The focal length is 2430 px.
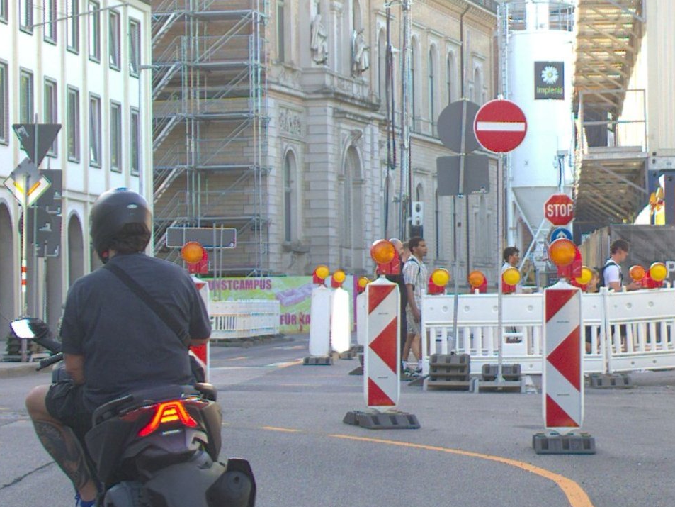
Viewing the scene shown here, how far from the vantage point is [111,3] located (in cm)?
7372

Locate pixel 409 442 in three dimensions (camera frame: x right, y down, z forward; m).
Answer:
(0.54, 1.42, 18.37)

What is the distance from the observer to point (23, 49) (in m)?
64.4

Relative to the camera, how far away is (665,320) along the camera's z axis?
27.9 m

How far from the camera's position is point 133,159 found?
76340 mm

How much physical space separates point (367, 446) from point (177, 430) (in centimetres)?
876

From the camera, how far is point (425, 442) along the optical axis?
18341 mm

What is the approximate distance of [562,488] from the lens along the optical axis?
14.8 metres

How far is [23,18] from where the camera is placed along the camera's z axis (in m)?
64.4

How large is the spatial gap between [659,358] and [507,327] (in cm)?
180

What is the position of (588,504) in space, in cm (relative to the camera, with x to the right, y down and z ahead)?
(144, 143, 1386)

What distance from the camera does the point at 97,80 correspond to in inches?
2849

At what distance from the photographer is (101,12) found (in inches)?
2637

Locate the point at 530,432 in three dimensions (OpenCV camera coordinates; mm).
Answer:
(1567, 1444, 19679)
